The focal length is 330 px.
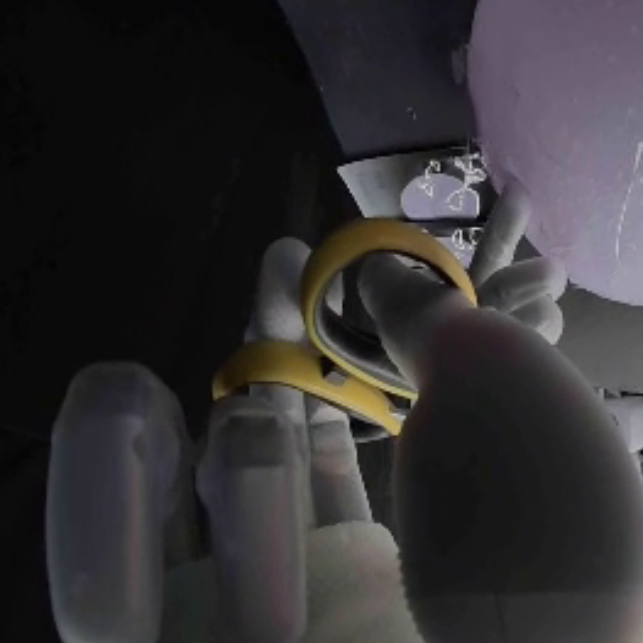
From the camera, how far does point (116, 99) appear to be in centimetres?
38.0

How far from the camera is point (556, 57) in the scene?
0.08 meters

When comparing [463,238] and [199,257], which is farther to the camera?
[199,257]

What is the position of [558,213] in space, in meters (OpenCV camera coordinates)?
(0.095, -0.038, 0.110)

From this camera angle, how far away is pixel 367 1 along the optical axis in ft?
0.62

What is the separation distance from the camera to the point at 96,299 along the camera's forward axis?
0.39 metres

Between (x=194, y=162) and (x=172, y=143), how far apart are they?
0.05 m

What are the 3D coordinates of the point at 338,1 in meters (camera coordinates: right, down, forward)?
(0.005, -0.179, 0.193)

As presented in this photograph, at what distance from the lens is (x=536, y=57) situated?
0.09 m

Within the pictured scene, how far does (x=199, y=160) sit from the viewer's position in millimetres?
525

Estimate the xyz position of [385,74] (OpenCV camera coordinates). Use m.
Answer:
(0.044, -0.156, 0.231)

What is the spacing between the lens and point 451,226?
35.2 cm

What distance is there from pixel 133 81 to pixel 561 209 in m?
0.53

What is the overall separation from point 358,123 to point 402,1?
104 mm

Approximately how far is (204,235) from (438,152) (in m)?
0.41

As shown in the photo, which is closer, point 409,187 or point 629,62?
point 629,62

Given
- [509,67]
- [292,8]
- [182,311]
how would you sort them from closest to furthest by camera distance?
[509,67], [292,8], [182,311]

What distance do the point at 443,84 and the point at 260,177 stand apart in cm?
49.8

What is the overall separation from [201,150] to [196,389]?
0.32 m

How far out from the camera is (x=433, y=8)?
0.582ft

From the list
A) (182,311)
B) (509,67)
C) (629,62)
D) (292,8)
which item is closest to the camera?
(629,62)

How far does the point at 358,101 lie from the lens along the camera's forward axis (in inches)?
10.17

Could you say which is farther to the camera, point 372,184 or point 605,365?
point 605,365
